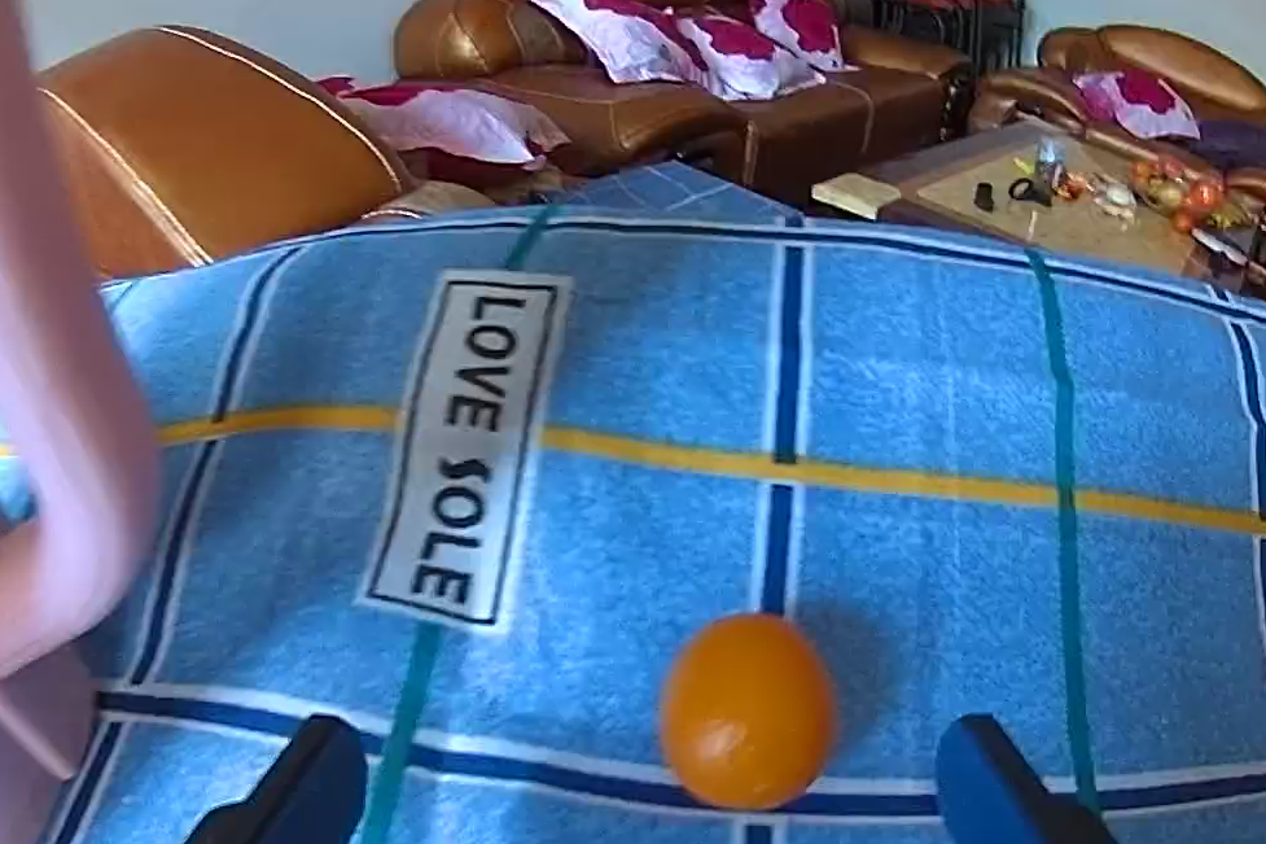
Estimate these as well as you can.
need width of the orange 1.4 in.
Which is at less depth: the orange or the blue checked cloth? The orange.
